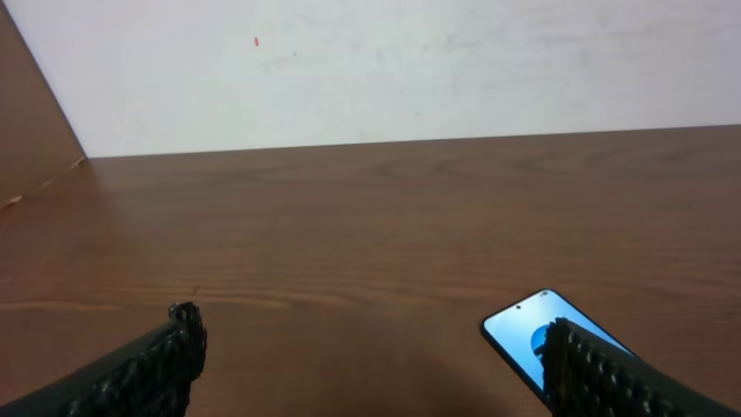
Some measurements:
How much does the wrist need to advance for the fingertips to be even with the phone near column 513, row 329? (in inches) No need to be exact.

6 in

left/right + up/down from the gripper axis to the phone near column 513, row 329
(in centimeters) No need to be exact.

right 10 cm and down 13 cm

